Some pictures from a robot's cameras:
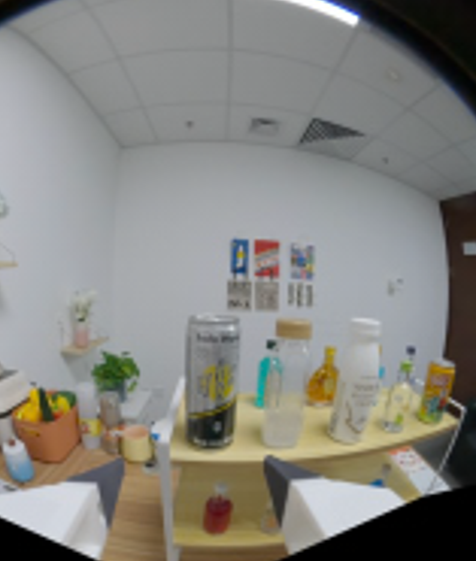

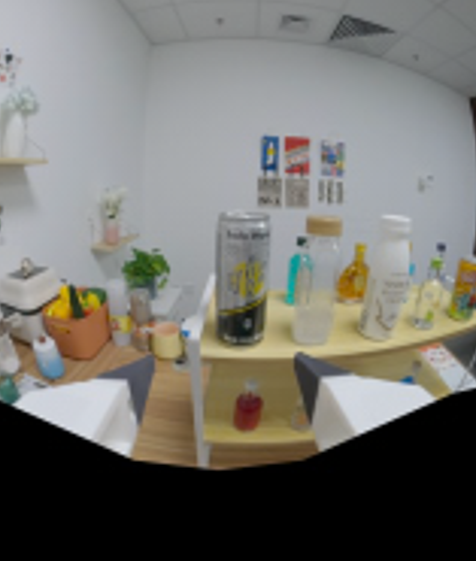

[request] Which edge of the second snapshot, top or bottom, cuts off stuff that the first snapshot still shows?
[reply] Top.
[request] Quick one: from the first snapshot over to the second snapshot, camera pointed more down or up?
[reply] Down.
